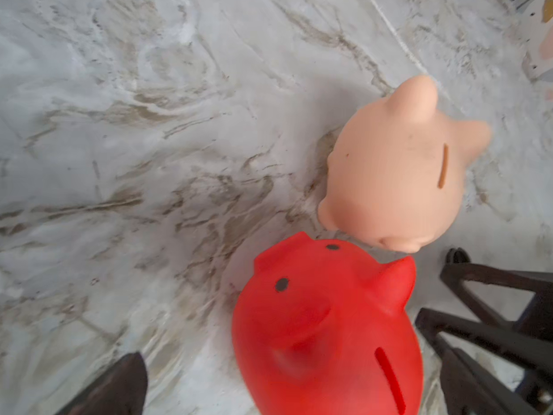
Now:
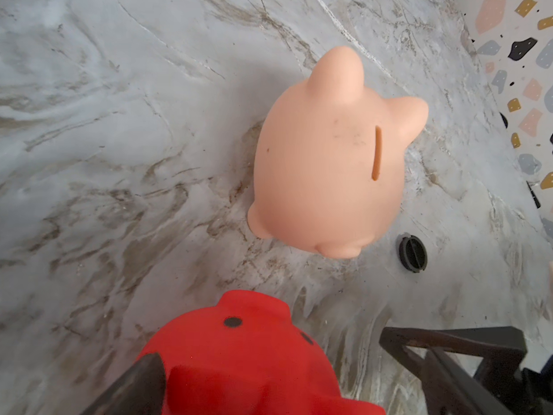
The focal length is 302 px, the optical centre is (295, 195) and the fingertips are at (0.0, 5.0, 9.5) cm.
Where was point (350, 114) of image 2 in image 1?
[423, 132]
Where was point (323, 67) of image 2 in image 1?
[404, 91]
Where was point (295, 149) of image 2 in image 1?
[373, 156]
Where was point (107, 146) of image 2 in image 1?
[217, 140]
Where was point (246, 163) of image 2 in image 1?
[319, 164]
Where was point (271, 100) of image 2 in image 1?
[348, 113]
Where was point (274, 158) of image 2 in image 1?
[352, 162]
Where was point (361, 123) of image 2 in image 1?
[432, 140]
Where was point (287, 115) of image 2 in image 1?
[368, 127]
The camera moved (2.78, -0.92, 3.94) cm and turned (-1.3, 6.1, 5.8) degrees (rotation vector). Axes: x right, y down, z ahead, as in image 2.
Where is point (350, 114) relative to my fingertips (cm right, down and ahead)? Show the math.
Same point in image 1: (423, 132)
Lens distortion: small
Corrected for the turn = (423, 132) rotated by (1.3, -6.1, -5.8) degrees = (380, 117)
Disparity in x = 380 - 350 = 30 px
Pixels from centre = 380 - 295 = 85 px
Depth = (focal length · move right - pixels from centre · move ahead) / disparity = (302 · 2.78 - 85 · 3.94) / 30 = (839.56 - 334.9) / 30 = 504.66 / 30 = 16.8 cm
Right of the camera ≈ 3.1 cm
Down from the camera ≈ -4.2 cm
Offset = (right, down, depth) - fingertips = (3.1, -4.2, 16.8) - (0.0, 5.0, 9.5) = (3.1, -9.2, 7.3) cm
Between the fingers? no
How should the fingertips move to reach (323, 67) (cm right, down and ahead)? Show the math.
Same point in image 1: (404, 91)
Lens distortion: small
Corrected for the turn = (404, 91) rotated by (1.3, -6.1, -5.8) degrees = (359, 78)
Disparity in x = 359 - 323 = 36 px
Pixels from centre = 359 - 295 = 64 px
Depth = (focal length · move right - pixels from centre · move ahead) / disparity = (302 · 2.78 - 64 · 3.94) / 36 = (839.56 - 252.16) / 36 = 587.4 / 36 = 16.3 cm
Right of the camera ≈ 1.5 cm
Down from the camera ≈ -6.4 cm
Offset = (right, down, depth) - fingertips = (1.5, -6.4, 16.3) - (0.0, 5.0, 9.5) = (1.5, -11.4, 6.8) cm
Between the fingers? no
